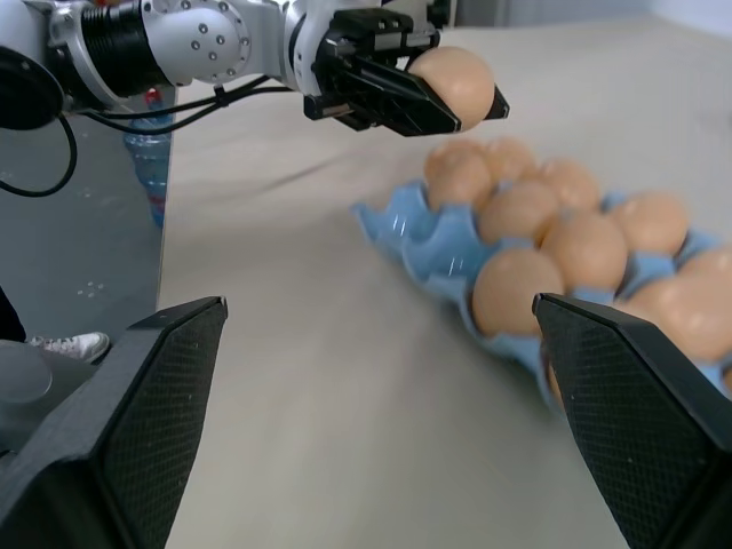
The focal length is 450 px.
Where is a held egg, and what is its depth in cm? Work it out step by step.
Pixel: (454, 80)
Edges: (432, 50), (488, 111)
Size in the image = sqrt((488 - 432)^2 + (111 - 50)^2) = 83 px
Actual size: about 4.4 cm
Depth = focal length * actual size / size in the image = 450 * 4.4 / 83 = 23.9 cm
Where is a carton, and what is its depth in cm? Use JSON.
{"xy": [411, 223], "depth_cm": 28.4}
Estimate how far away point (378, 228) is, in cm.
27.4
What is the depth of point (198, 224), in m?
0.328
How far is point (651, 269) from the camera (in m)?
0.210
